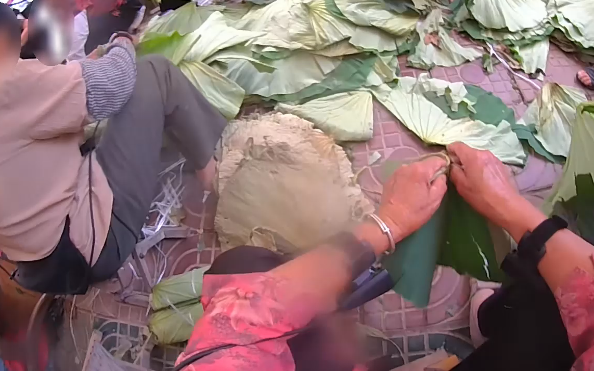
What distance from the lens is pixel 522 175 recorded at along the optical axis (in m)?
0.706

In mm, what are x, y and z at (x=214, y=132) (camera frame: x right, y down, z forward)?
(-219, -137, 823)

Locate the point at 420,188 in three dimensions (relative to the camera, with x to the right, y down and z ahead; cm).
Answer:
(14.2, 0.5, 34.9)

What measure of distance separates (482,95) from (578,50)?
459 mm

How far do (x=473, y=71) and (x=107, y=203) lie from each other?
3.570 ft

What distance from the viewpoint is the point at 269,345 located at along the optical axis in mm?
303

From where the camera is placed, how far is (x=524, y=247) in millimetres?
295

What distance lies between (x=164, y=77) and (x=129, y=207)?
0.288 m

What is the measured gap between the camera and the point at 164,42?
791 mm

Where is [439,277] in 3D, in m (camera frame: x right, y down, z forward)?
(0.336, 0.226, 0.688)

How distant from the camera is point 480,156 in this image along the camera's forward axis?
346mm

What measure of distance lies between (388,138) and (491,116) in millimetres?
321

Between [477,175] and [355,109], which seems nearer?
[477,175]

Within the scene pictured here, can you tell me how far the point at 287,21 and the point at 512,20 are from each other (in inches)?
32.51

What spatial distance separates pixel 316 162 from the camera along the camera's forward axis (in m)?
0.824

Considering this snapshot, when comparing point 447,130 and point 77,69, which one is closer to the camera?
point 77,69

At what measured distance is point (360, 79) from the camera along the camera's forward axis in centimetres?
96.2

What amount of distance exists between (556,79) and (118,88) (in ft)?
4.136

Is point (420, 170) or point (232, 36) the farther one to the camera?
point (232, 36)

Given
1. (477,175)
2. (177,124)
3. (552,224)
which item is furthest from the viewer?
(177,124)

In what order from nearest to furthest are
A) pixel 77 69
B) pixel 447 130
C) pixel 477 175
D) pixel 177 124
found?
pixel 477 175 → pixel 77 69 → pixel 177 124 → pixel 447 130

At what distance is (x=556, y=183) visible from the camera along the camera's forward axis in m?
0.564

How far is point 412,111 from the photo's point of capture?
2.925ft
